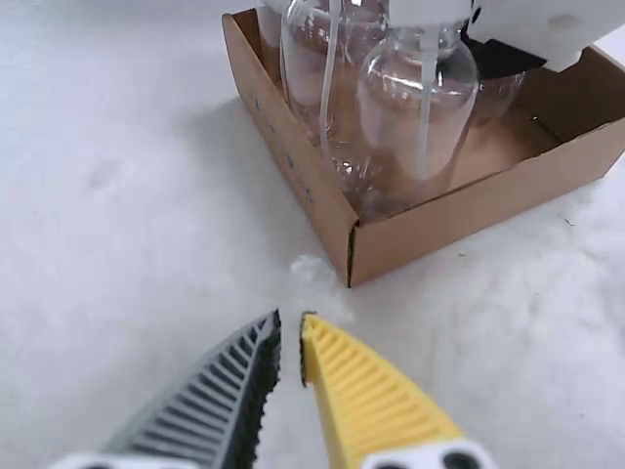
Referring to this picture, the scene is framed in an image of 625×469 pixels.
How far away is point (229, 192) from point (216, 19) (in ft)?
0.579

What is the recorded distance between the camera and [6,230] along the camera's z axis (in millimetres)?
244

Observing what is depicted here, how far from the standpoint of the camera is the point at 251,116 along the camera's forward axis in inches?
11.75

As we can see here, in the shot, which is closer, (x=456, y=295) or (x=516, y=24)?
(x=516, y=24)

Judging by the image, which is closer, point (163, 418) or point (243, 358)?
point (163, 418)

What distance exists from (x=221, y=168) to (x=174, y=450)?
0.207 metres

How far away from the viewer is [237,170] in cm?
26.8

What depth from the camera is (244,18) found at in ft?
0.866

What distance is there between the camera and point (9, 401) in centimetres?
19.3

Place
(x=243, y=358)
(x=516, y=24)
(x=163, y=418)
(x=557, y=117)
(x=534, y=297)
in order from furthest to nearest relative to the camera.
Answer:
(x=557, y=117) > (x=534, y=297) > (x=516, y=24) > (x=243, y=358) > (x=163, y=418)

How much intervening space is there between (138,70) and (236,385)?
292mm

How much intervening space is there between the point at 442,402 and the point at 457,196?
91 millimetres

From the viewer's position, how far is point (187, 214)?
25.0 centimetres

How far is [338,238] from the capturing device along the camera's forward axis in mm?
205

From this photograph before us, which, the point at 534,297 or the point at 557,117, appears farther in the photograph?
the point at 557,117

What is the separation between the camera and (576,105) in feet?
0.866

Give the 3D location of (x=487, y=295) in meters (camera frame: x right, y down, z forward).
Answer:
(0.086, 0.029, 0.218)

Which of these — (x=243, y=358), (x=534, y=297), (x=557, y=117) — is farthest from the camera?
(x=557, y=117)

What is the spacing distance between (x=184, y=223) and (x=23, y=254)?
8.4 cm

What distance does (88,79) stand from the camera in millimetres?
317

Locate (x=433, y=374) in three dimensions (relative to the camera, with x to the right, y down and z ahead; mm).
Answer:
(53, 62, 197)

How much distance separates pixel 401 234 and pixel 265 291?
0.074m

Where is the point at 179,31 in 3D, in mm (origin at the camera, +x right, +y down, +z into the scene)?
(-105, -160, 346)
